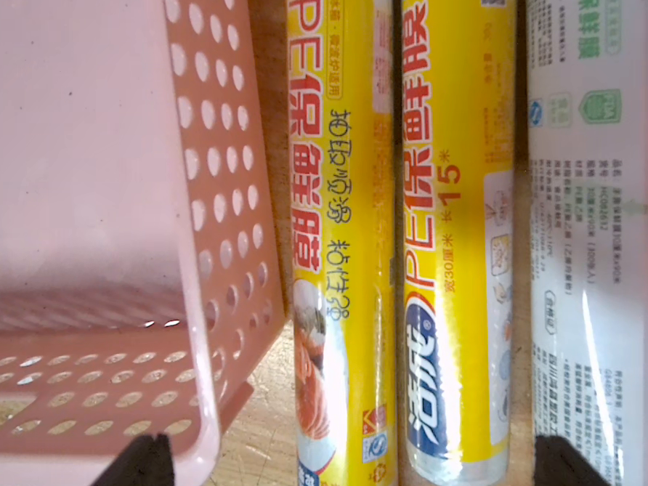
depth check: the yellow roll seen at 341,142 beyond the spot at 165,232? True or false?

false

